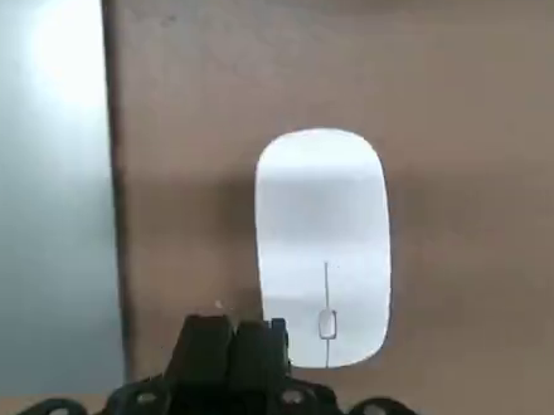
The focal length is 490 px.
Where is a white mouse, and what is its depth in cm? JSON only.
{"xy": [322, 248], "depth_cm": 21.4}
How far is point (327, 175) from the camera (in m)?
0.213
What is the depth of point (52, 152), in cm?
21.4
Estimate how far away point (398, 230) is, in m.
0.231
